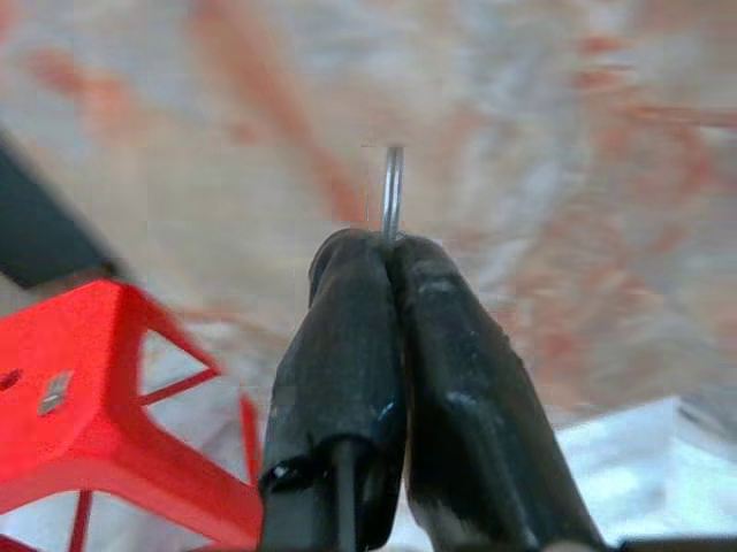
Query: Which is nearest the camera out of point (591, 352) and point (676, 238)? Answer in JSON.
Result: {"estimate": "point (676, 238)"}
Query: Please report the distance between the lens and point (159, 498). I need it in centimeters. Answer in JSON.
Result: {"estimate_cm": 53}
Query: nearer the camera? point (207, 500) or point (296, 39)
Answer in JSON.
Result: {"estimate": "point (296, 39)"}
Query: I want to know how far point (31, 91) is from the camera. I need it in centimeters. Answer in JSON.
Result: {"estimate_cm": 21}
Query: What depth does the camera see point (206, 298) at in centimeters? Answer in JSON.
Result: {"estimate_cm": 31}
